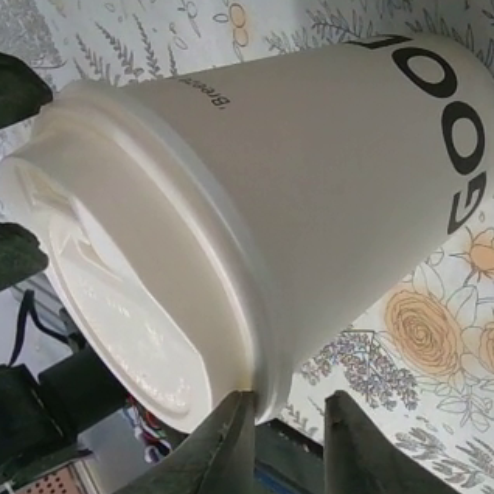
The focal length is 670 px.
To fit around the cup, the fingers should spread 3 inches.
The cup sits 5 inches from the camera.
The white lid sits 5 inches from the camera.
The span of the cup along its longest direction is 5 inches.
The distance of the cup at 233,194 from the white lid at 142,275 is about 1 inch.
